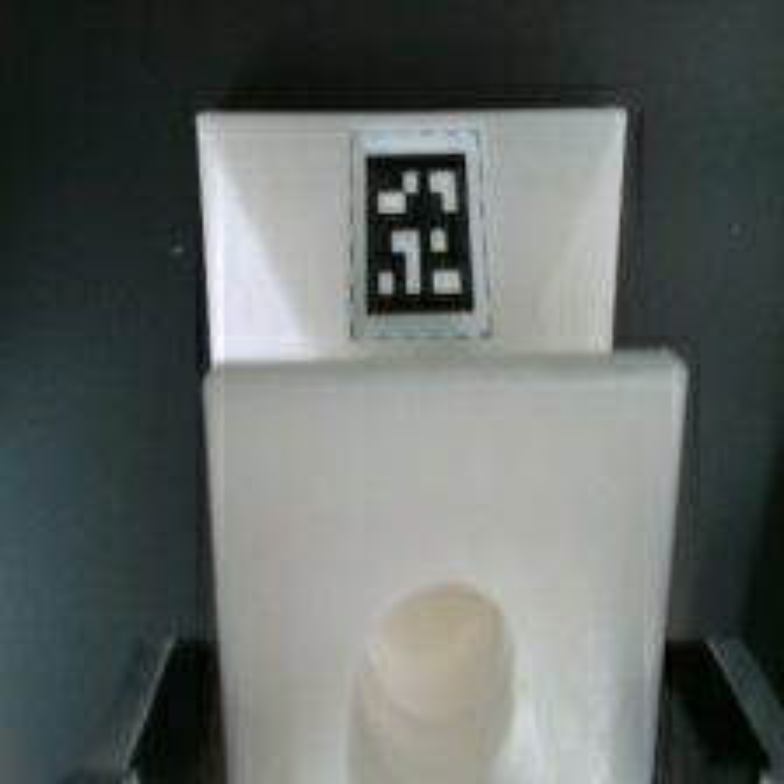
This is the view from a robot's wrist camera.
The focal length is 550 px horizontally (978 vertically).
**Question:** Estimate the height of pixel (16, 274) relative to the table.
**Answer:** 0.000 metres

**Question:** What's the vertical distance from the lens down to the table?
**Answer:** 0.127 metres

